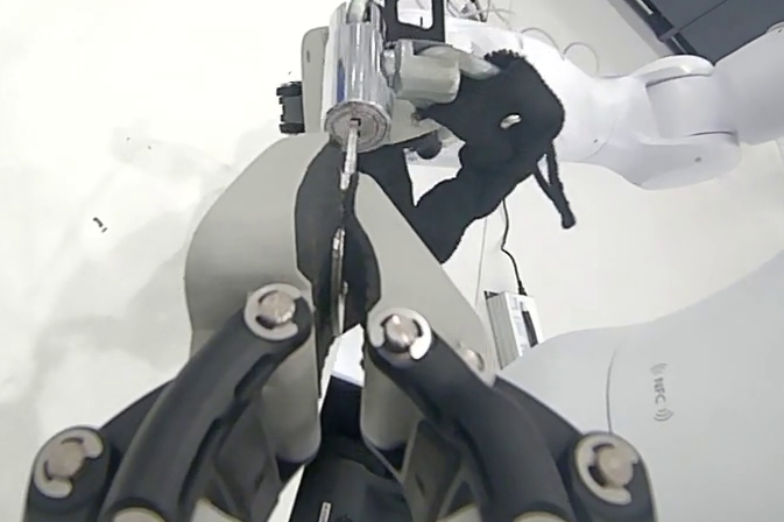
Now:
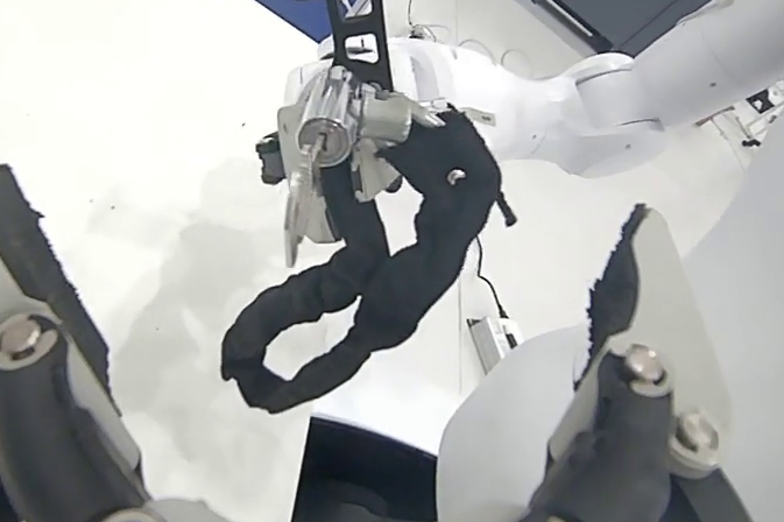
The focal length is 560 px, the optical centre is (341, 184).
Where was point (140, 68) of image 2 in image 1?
[188, 2]
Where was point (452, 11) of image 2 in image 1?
out of view
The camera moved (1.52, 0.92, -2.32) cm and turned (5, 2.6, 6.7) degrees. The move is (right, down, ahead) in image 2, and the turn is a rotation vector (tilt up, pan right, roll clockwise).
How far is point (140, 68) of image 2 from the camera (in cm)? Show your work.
Same point in image 1: (188, 2)
Lens distortion: small
Corrected for the turn = (188, 2) rotated by (-5, -2.6, -6.7) degrees = (147, 73)
Parallax in x = 147 - 140 = 7 px, too small to triangulate
Estimated depth: about 56.9 cm
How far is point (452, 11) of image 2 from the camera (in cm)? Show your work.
Same point in image 1: out of view, so can't triangulate
Estimated depth: about 298.7 cm
